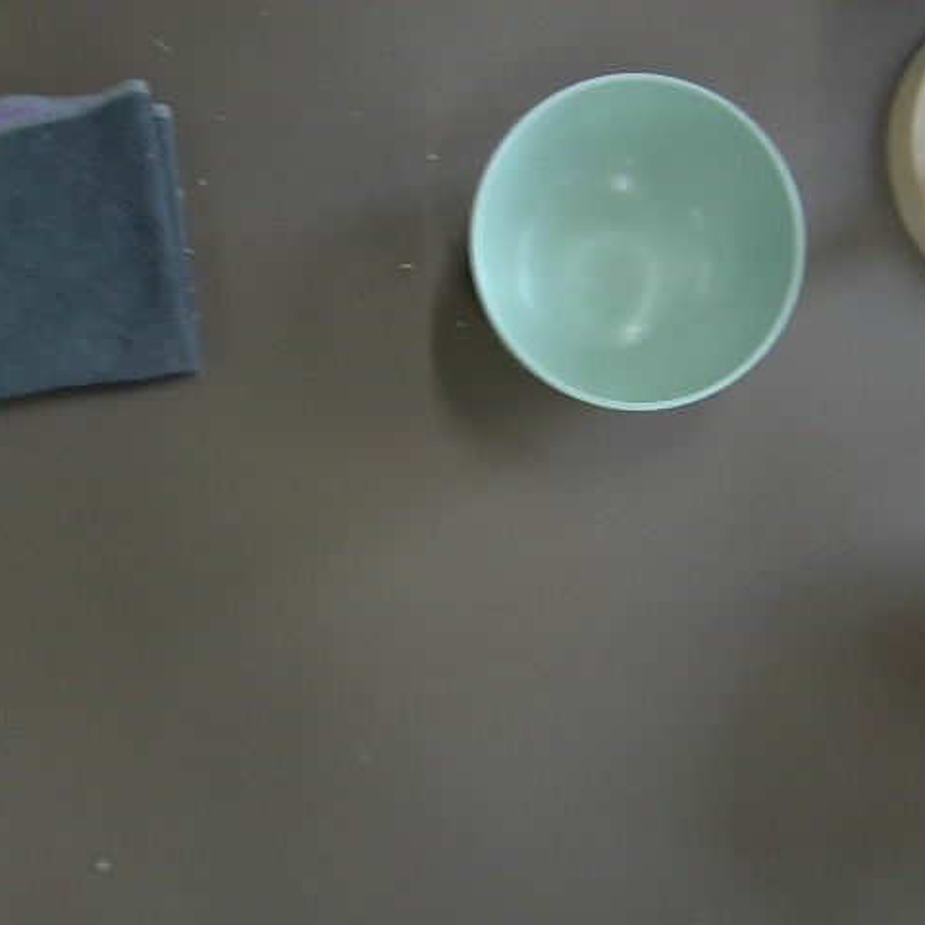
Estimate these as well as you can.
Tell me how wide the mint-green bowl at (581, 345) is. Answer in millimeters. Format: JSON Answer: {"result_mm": 134}
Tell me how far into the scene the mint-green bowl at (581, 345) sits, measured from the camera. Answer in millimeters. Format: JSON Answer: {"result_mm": 398}
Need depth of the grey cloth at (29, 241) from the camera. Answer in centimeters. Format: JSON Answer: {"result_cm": 37.5}
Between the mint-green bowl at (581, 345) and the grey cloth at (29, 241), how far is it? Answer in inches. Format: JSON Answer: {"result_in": 9.5}
